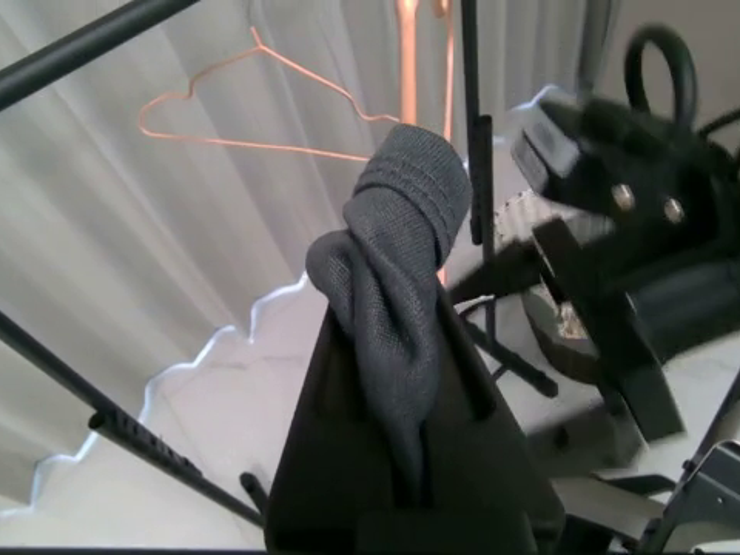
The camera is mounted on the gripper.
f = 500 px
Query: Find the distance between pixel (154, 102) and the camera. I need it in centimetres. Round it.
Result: 105
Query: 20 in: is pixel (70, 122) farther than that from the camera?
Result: Yes.
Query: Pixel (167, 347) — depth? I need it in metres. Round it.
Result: 1.48
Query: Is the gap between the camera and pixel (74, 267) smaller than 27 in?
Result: No.
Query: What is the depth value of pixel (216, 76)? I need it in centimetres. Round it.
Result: 112
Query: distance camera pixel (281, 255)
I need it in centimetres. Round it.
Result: 156
